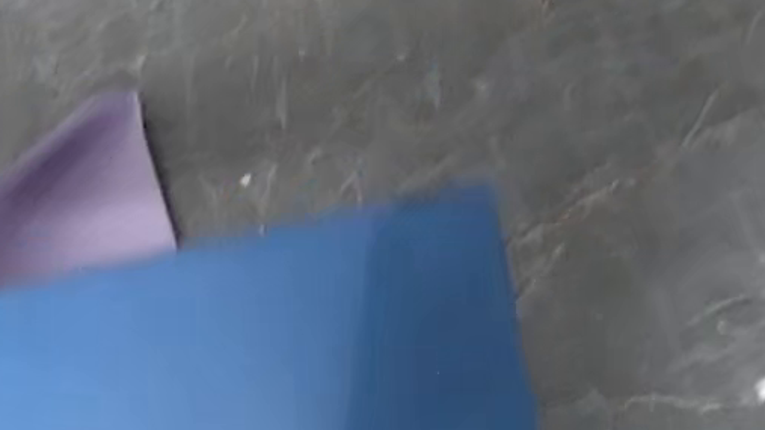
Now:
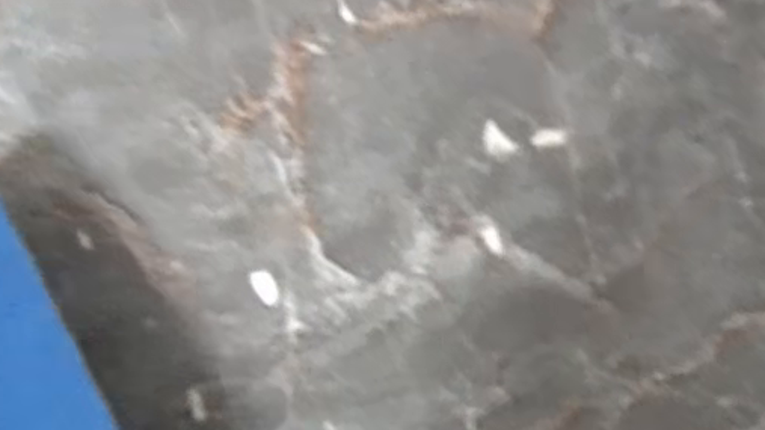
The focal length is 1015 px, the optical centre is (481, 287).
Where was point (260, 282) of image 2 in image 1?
out of view
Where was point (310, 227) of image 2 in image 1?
out of view
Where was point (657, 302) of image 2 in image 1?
out of view
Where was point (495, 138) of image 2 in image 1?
out of view
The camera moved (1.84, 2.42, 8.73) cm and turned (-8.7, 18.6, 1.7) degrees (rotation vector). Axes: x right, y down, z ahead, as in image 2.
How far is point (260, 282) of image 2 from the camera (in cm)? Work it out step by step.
In image 1: out of view, so can't triangulate
Estimated depth ≈ 11.7 cm
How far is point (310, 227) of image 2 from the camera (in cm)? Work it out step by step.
In image 1: out of view, so can't triangulate
Estimated depth ≈ 11.6 cm
